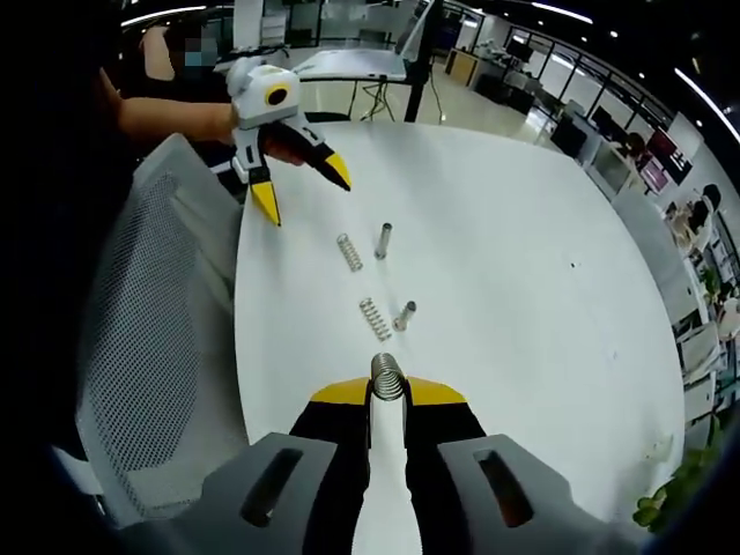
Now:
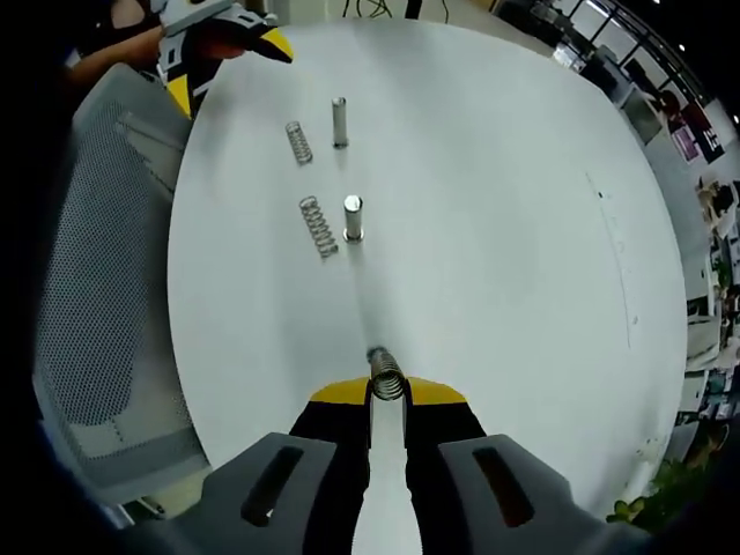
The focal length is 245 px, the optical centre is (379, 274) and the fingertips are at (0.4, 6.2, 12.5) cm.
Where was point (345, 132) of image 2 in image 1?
[385, 247]
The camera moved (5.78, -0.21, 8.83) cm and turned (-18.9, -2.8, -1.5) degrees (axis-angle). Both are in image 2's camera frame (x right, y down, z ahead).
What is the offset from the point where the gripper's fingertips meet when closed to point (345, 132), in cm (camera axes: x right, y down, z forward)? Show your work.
Match in image 1: (385, 247)
Lens distortion: too large to triangulate
Depth ≈ 20.0 cm
Right of the camera ≈ -3.2 cm
Down from the camera ≈ -13.3 cm
From the fingertips = (right, down, depth) − fingertips = (-3.2, -13.3, 20.0) − (0.4, 6.2, 12.5) = (-3.6, -19.5, 7.5) cm
Would closing now pinch that exact spot? no
